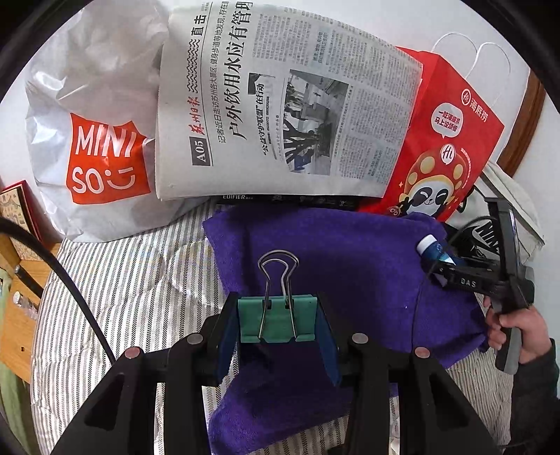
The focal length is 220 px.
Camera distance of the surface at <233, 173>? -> Around 13.8 centimeters.
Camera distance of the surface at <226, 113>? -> Around 13.9 centimeters.
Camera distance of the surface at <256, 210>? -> Around 23.2 centimeters.
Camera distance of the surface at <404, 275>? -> Around 25.0 centimeters.
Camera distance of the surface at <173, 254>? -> Around 21.8 centimeters.
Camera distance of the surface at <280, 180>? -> Around 17.6 centimeters.
